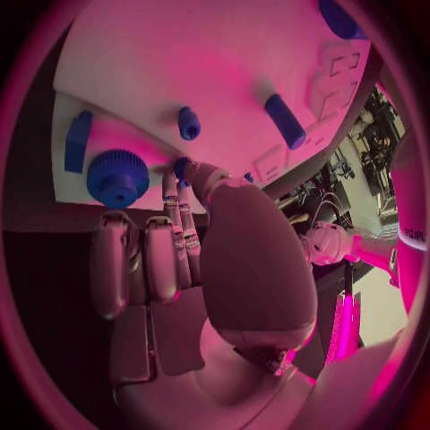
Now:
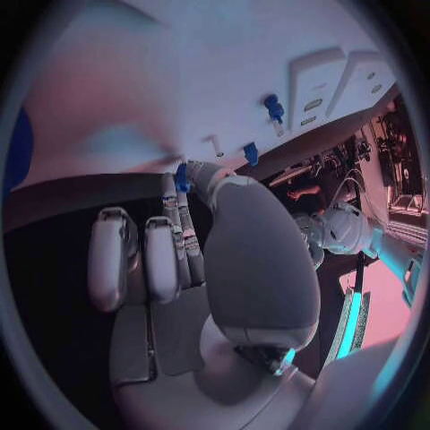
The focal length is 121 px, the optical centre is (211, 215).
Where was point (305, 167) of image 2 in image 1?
[293, 198]
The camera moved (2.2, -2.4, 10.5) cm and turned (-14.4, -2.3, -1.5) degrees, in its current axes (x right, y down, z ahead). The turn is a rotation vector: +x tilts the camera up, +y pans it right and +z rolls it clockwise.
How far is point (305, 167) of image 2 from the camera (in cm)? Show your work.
In image 1: (293, 198)
Lens distortion: too large to triangulate
Estimated depth ~ 107.7 cm
